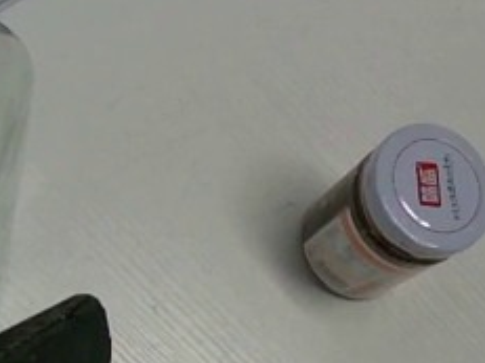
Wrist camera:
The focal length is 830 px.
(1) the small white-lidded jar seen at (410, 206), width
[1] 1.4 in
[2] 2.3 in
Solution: 2
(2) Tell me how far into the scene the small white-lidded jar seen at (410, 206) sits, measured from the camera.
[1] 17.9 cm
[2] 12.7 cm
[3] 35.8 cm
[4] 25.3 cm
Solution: 3
